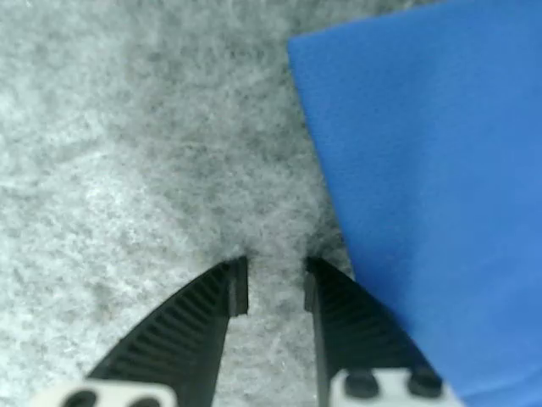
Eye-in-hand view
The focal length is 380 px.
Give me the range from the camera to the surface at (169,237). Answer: 12.3 centimeters
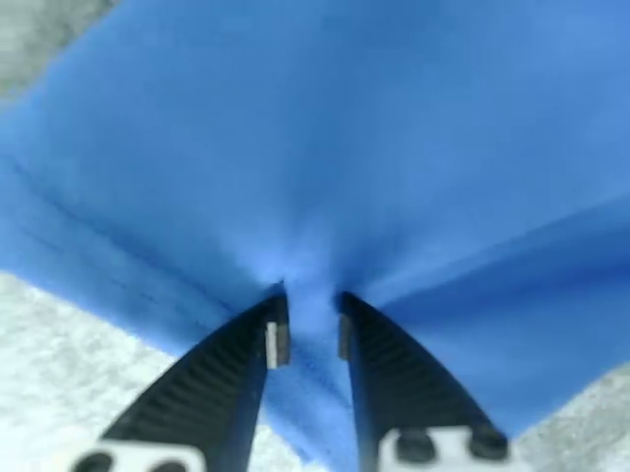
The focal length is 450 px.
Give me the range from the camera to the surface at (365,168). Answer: 12.0 centimeters
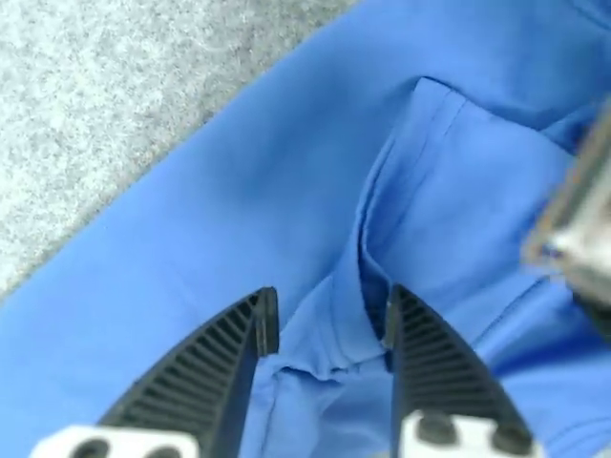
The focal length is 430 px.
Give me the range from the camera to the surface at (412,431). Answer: 7.4 centimeters
